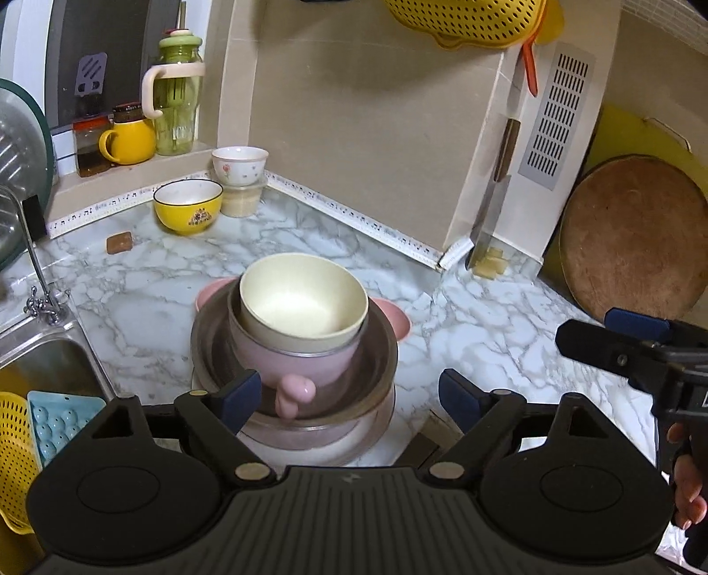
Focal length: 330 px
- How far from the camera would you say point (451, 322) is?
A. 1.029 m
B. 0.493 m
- B
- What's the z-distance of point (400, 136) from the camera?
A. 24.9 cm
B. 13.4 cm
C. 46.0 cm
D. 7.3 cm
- C
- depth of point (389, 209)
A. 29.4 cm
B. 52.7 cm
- B
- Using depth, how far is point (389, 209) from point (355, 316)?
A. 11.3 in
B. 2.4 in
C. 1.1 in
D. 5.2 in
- A
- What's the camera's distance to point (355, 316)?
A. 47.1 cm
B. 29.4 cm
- B
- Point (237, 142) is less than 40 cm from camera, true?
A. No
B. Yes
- A
